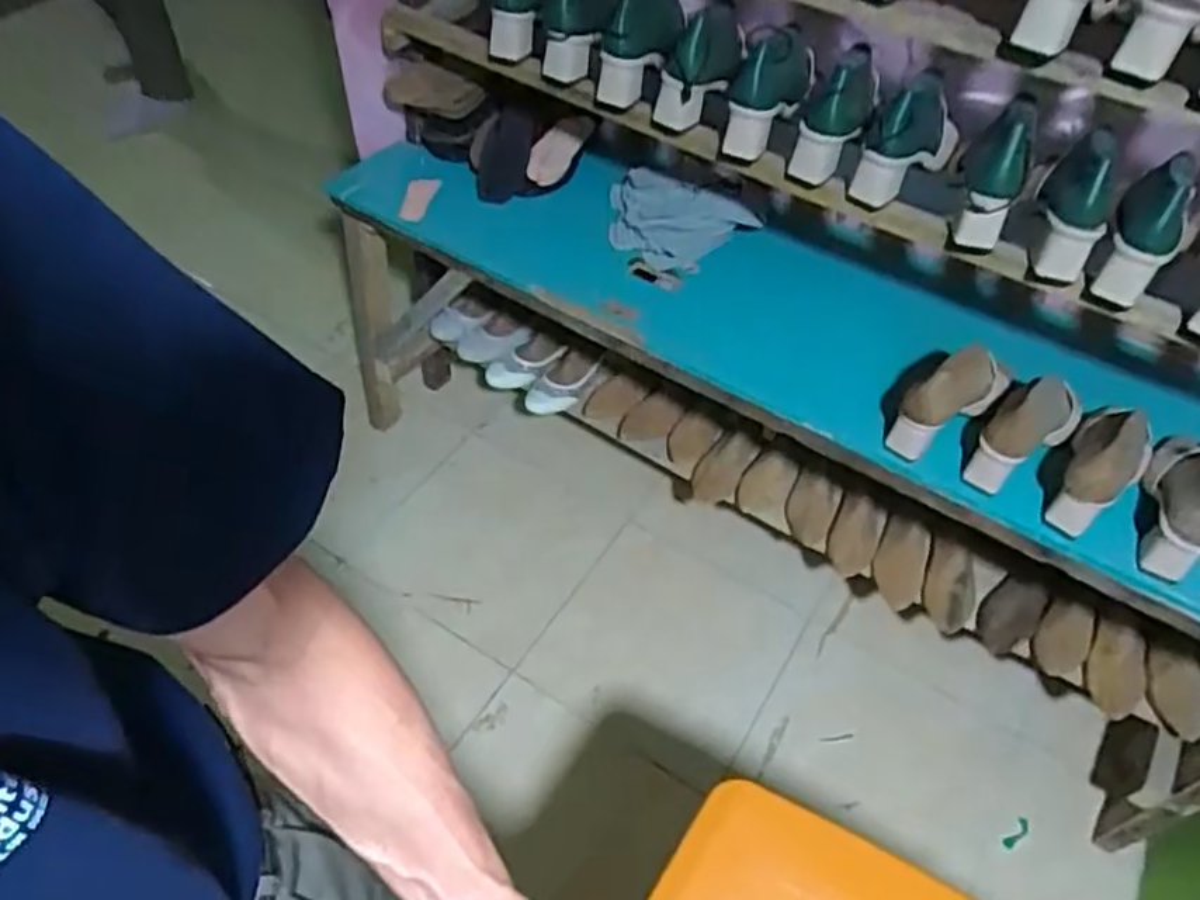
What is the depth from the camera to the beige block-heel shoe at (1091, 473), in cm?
101.1
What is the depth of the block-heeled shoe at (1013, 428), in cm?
103.8
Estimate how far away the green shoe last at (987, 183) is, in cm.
94.2
